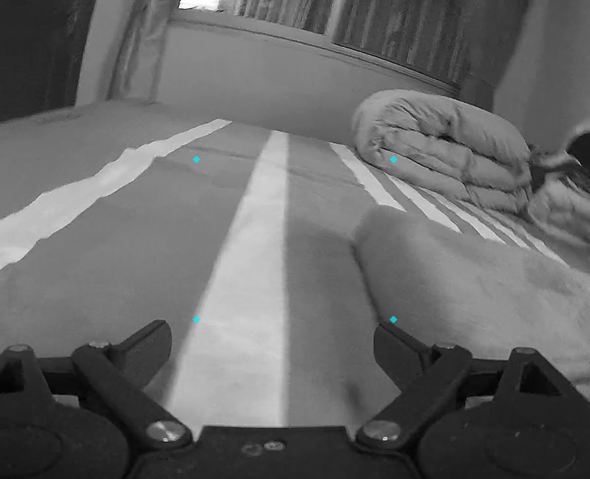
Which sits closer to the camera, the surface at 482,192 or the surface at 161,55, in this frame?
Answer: The surface at 482,192
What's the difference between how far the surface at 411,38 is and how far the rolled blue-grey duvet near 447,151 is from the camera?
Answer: 71.9 centimeters
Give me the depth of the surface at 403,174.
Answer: 92.4 centimeters
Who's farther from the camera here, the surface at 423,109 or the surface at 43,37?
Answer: The surface at 43,37
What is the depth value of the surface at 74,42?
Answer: 139.0 centimeters
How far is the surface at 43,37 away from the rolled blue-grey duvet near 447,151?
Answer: 192.0 centimeters
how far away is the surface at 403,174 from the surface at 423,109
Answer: 19.4 centimeters
